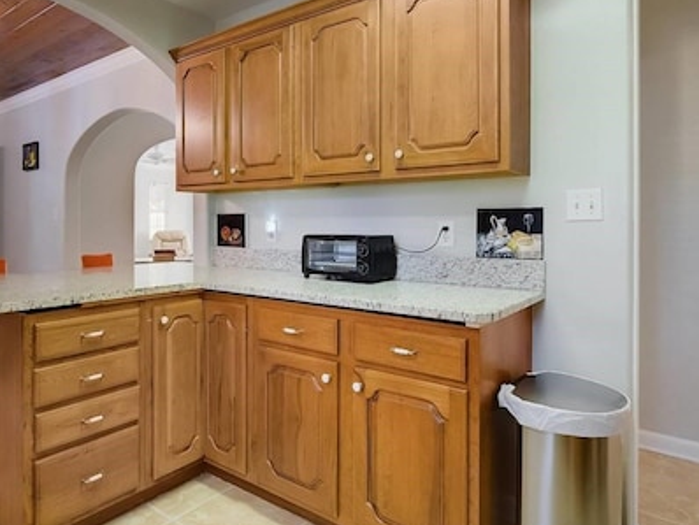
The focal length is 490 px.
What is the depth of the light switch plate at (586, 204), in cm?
182.1
